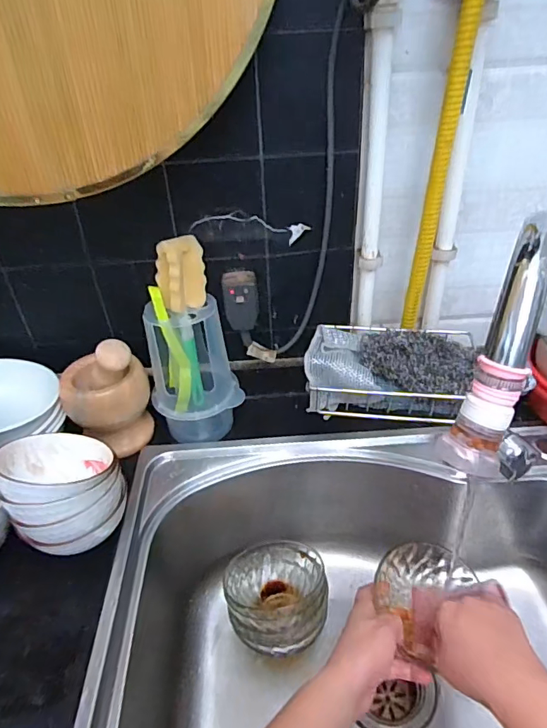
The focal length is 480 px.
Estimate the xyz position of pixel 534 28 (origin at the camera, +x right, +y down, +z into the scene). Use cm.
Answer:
(25.5, -32.9, 46.7)

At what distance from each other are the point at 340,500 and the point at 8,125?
58.8 cm

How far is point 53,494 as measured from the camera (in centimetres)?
43.2

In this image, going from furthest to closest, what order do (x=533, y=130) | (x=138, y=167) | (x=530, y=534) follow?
(x=530, y=534), (x=533, y=130), (x=138, y=167)

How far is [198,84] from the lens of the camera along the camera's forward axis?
0.403 metres

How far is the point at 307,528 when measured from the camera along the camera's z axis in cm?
69.6

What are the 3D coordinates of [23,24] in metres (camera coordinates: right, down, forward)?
(-0.182, -0.247, 0.349)

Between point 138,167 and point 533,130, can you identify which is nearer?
point 138,167

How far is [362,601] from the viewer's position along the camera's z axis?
472 millimetres

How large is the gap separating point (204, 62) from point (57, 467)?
16.70 inches

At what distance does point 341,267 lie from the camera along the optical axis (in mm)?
608

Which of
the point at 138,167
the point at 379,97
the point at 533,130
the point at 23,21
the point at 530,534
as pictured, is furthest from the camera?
the point at 530,534

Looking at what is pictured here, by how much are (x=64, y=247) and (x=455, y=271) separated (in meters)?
0.488

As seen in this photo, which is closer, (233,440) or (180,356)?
(180,356)

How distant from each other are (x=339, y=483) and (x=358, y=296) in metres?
0.274

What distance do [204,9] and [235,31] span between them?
0.028 meters

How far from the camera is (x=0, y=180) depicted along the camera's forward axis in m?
0.398

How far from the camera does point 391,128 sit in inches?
20.16

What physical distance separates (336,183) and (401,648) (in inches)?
19.49

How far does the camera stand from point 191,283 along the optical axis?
0.551 metres

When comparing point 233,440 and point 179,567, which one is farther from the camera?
point 233,440

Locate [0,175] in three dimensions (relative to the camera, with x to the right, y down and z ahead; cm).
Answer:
(-22.5, -15.6, 39.6)

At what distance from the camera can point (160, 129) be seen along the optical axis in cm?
41.4
